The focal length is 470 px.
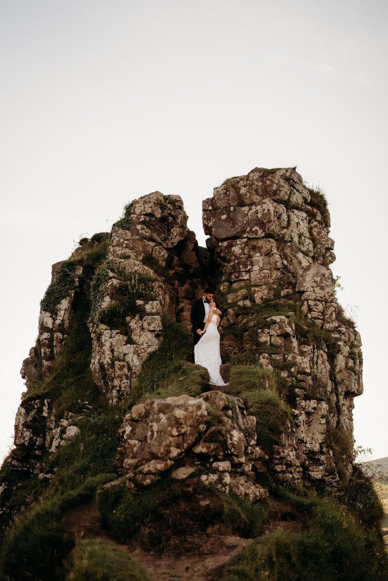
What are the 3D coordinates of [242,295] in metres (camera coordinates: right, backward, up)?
(2.12, -20.52, -0.23)

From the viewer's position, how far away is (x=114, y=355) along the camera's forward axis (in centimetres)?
1882

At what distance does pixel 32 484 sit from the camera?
17084 mm

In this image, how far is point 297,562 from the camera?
839 cm

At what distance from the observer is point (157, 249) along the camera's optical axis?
22284 mm

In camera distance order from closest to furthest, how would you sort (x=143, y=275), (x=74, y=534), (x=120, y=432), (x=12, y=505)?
1. (x=74, y=534)
2. (x=120, y=432)
3. (x=12, y=505)
4. (x=143, y=275)

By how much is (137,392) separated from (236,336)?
476 centimetres

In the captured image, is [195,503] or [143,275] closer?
[195,503]

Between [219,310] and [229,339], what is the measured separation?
172cm

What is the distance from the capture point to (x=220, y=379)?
16.3 meters

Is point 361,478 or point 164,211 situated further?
point 164,211

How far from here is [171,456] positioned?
1030cm

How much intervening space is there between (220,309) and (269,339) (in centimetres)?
333

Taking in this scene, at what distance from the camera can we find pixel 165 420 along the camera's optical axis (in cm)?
1059

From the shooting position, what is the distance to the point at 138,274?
20.8 m

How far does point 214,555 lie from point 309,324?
38.1 ft

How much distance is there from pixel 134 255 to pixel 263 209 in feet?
20.5

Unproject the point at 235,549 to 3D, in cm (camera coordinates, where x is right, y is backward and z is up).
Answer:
(80, -893, -498)

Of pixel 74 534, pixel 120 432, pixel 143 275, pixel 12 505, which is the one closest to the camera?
pixel 74 534

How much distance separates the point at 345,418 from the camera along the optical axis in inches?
743

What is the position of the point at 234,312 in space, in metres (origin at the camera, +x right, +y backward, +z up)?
(1.74, -20.11, -0.95)

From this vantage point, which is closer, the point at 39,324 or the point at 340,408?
the point at 340,408

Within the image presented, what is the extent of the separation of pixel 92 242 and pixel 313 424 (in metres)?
17.9
